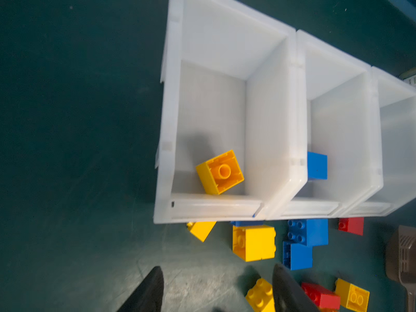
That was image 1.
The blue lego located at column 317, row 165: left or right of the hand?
Right

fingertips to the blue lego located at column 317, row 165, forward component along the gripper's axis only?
144 millimeters

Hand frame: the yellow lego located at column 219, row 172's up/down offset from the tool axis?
3 millimeters up

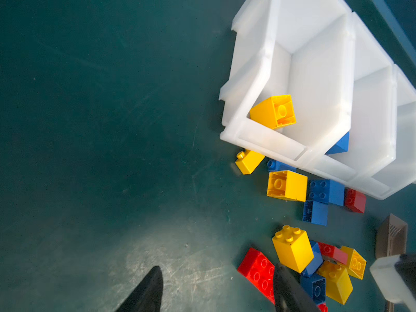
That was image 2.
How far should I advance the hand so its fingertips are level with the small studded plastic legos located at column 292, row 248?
84 millimeters

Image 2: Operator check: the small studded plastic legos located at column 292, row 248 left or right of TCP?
Right

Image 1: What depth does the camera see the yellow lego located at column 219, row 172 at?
179 millimeters

